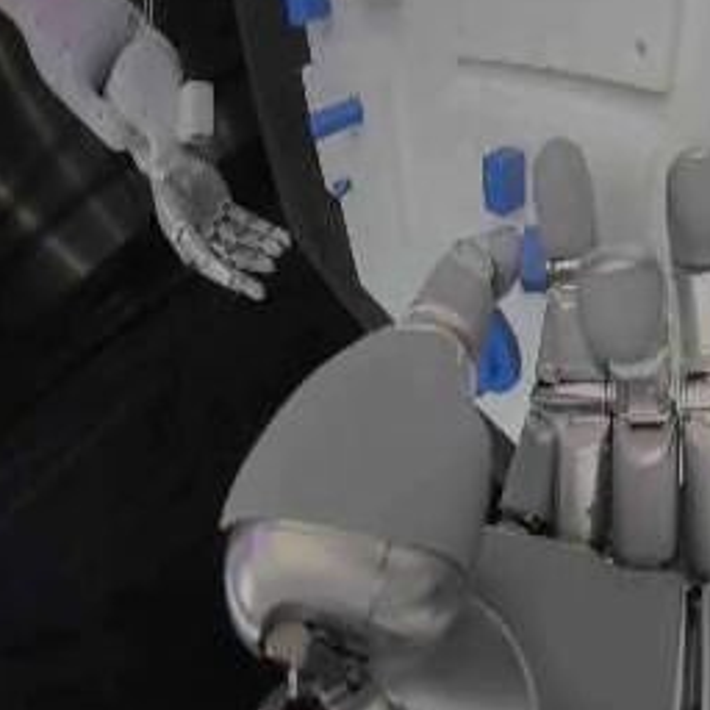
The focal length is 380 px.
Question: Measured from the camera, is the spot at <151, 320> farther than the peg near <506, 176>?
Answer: Yes.

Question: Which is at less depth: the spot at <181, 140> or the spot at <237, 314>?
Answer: Going with the spot at <181, 140>.

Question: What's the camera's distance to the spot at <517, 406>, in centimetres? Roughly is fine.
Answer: About 26 centimeters from the camera.

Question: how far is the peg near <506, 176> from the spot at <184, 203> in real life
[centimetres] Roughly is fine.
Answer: Close to 37 centimeters.

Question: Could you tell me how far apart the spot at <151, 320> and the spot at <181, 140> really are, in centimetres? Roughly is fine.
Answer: Just about 101 centimeters.

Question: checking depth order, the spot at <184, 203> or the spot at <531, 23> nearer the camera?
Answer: That's the spot at <531, 23>.

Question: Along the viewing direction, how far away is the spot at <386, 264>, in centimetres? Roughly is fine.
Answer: That's 38 centimeters.

